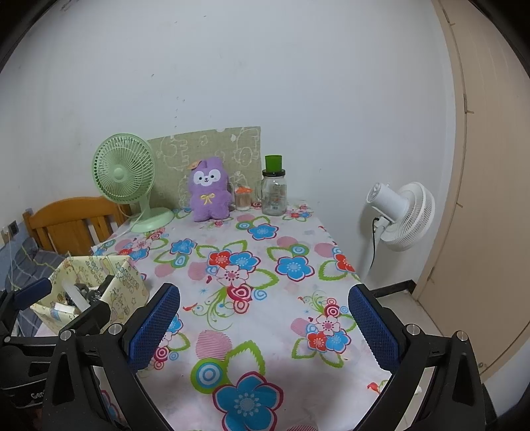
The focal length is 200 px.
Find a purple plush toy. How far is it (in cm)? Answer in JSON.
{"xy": [209, 189], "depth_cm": 61.8}
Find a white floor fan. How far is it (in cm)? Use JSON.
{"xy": [401, 212], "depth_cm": 63.0}
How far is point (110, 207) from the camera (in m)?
0.669
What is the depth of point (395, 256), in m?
0.988
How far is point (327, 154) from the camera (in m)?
0.715
